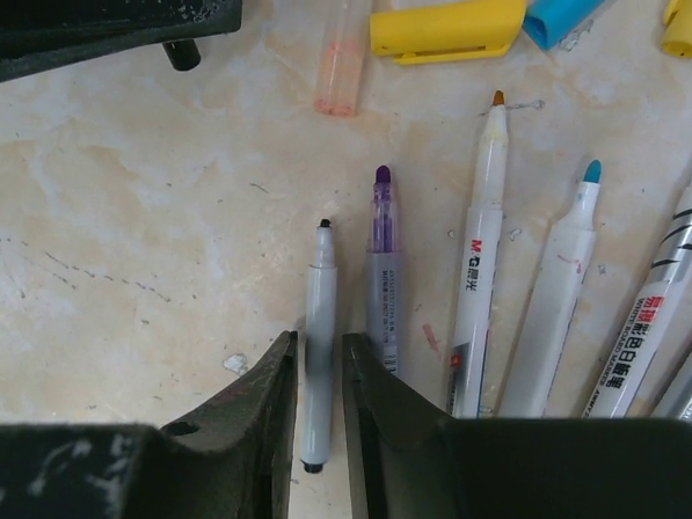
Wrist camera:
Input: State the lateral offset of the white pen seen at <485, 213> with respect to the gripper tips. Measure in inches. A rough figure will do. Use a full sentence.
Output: The sideways correction needed to align the end effector with the white pen seen at <485, 213> is 2 inches to the right.
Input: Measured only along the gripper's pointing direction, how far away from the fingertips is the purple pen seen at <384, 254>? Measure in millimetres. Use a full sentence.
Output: Ignoring sideways offset, the purple pen seen at <384, 254> is ahead of the fingertips along the approach axis by 13 millimetres.
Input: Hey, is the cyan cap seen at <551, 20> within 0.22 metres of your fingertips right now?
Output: yes
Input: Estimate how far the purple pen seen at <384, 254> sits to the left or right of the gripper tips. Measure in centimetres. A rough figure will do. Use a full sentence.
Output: For the fingers to line up with the purple pen seen at <384, 254>, the hand should shift 2 centimetres to the right.
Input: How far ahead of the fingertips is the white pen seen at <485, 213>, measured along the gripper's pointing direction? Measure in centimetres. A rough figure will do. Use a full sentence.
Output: The approach depth from the fingertips to the white pen seen at <485, 213> is about 2 centimetres.
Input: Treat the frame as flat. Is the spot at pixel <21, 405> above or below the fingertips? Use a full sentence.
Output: In the frame, the spot at pixel <21, 405> is below the fingertips.
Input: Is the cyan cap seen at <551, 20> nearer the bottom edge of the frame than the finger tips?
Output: No.
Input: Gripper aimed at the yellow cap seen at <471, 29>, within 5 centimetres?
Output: no
